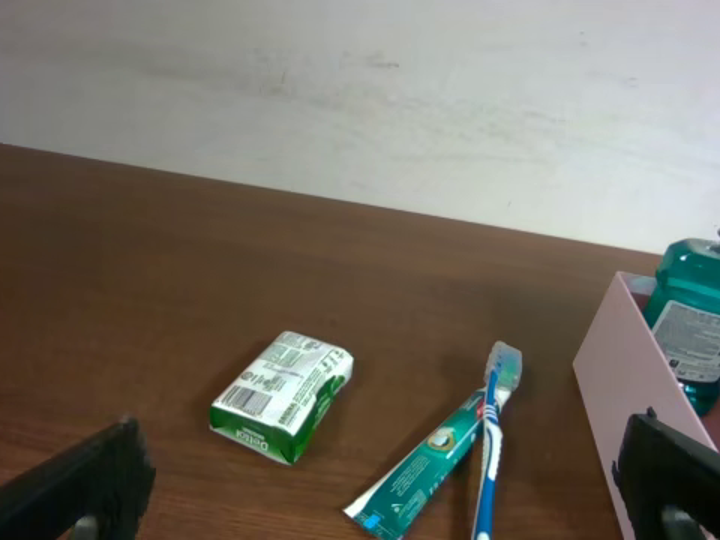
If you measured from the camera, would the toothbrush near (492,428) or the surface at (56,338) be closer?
the toothbrush near (492,428)
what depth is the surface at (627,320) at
roughly 31.4 cm
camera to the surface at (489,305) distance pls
roughly 46.0 cm
